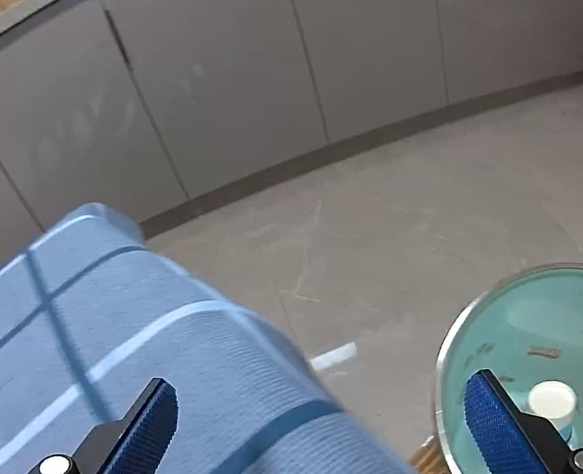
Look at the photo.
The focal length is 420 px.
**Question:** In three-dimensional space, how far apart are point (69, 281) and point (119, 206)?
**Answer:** 86.5 centimeters

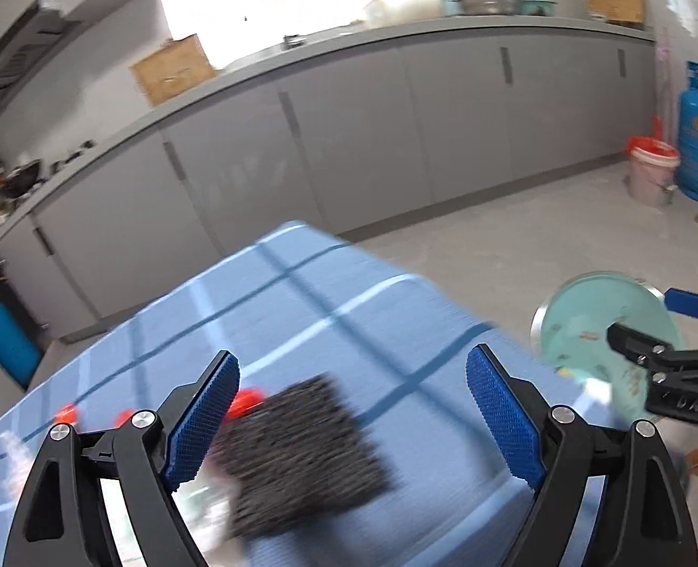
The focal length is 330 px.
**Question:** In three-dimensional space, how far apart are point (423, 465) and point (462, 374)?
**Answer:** 7.3 centimeters

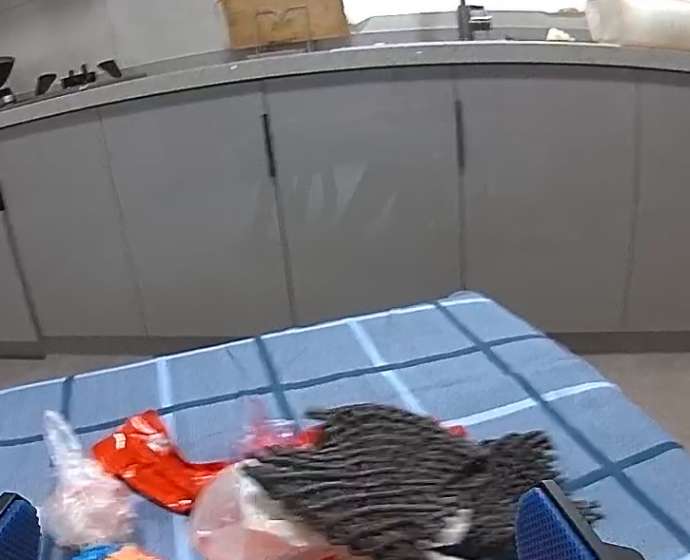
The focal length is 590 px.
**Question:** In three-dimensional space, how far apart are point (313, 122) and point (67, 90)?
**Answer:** 70.2 centimeters

